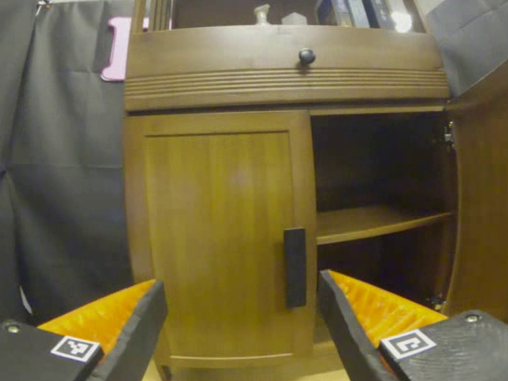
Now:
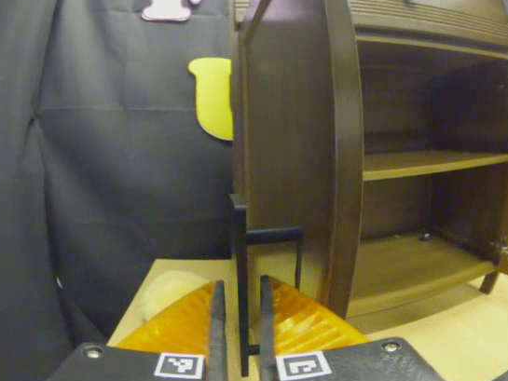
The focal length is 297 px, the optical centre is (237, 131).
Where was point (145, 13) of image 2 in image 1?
[104, 74]
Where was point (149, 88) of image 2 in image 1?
[106, 146]
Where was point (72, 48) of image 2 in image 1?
[38, 107]
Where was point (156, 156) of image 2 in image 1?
[111, 207]
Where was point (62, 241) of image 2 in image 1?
[32, 279]
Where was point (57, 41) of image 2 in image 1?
[25, 99]
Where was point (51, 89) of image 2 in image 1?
[20, 145]
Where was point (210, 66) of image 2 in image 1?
hidden
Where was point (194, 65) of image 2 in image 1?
hidden
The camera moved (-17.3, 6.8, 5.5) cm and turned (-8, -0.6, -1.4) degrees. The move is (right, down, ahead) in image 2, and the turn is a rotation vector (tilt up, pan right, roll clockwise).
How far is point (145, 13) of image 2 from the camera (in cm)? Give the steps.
Match in image 1: (104, 74)
Lens distortion: too large to triangulate
Depth by eye ≈ 98.8 cm
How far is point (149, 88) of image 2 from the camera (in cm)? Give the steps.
Match in image 1: (106, 146)
Lens distortion: too large to triangulate
Depth by eye ≈ 94.4 cm
